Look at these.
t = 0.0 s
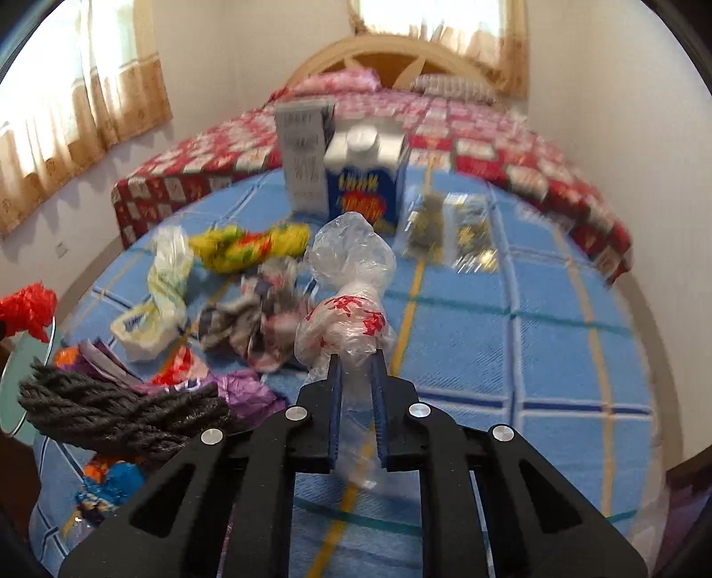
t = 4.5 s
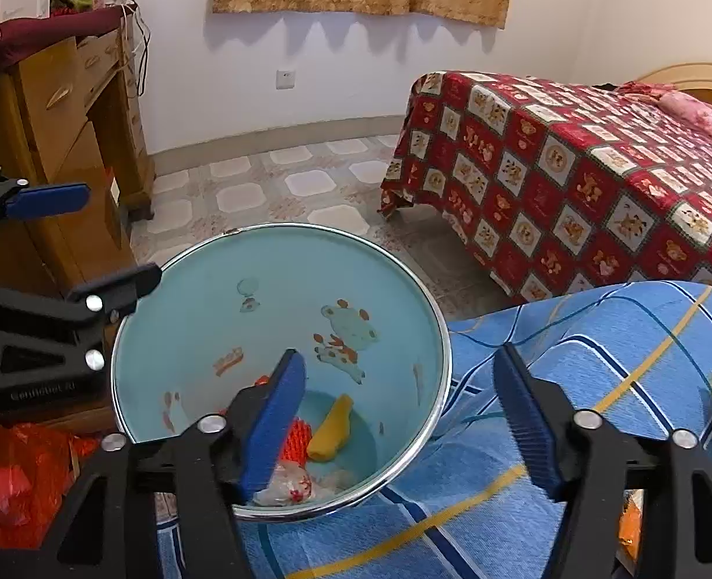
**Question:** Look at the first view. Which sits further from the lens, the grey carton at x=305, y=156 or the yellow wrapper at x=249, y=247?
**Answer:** The grey carton.

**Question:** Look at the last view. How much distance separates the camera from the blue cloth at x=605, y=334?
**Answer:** About 20.8 cm.

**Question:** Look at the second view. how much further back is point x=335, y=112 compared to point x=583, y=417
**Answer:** About 161.4 cm.

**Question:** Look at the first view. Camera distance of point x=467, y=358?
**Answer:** About 16.6 cm.

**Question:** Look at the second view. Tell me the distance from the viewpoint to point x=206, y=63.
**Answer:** About 121.6 cm.

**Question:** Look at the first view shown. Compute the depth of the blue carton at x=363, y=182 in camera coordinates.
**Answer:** About 25.0 cm.

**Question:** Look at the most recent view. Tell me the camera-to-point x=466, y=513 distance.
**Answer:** About 13.5 cm.

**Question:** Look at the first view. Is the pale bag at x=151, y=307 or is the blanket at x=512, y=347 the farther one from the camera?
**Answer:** The pale bag.

